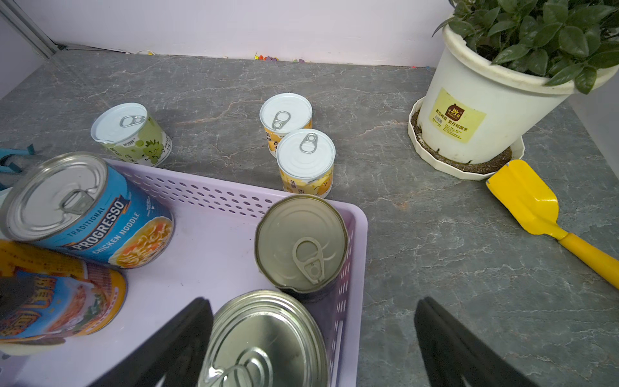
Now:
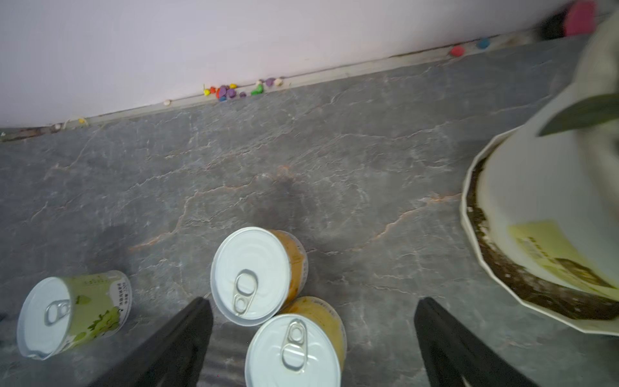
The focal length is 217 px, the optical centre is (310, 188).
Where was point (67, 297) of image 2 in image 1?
[143, 114]
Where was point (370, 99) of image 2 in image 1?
[364, 76]
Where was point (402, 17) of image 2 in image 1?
[386, 35]
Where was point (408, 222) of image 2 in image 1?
[378, 130]
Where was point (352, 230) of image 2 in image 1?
[344, 130]
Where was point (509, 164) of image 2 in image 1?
[430, 87]
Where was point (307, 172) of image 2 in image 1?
[320, 101]
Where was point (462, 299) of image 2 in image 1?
[405, 167]
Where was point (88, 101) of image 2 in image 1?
[175, 35]
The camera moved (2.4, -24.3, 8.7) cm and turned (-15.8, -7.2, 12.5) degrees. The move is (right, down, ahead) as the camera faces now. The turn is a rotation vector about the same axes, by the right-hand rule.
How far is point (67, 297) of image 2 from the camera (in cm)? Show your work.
In image 1: (143, 114)
Lens distortion: small, but non-square pixels can throw off triangulation
Depth ~ 22.6 cm
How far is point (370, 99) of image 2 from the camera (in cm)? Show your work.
In image 1: (364, 76)
Lens distortion: small, but non-square pixels can throw off triangulation
Depth ~ 26.0 cm
